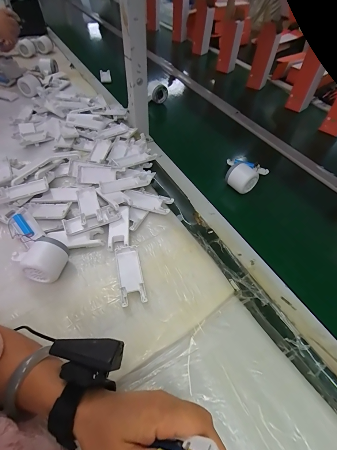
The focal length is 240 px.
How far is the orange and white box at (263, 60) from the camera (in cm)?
89.4
